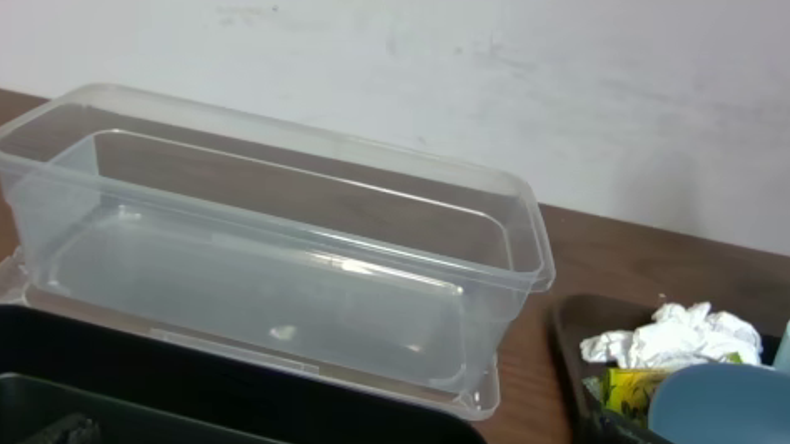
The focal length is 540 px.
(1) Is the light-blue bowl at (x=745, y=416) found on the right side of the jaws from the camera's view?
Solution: yep
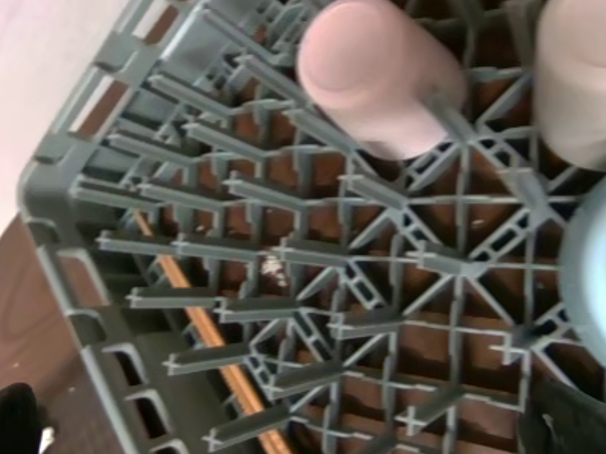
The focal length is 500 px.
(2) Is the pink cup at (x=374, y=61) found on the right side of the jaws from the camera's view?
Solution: yep
